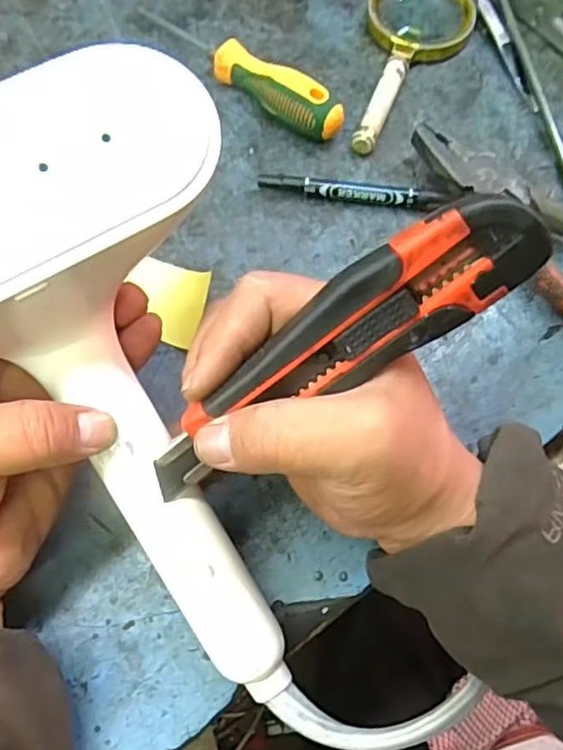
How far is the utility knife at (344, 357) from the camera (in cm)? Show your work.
Edge pixels: (154, 462), (544, 224)
Physical size across the line of sight ≈ 16.9 cm
Size in the image = √((544 − 154)² + (462 − 224)²) = 457 px
Focal length ≈ 650 px
Depth = focal length × physical size / size in the image = 650 × 16.9 / 457 = 24.0 cm
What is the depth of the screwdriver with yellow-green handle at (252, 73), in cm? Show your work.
Edge pixels: (140, 8), (339, 131)
Physical size across the line of sight ≈ 14.1 cm
Size in the image = √((339 − 140)² + (131 − 8)²) = 234 px
Depth = focal length × physical size / size in the image = 650 × 14.1 / 234 = 39.2 cm
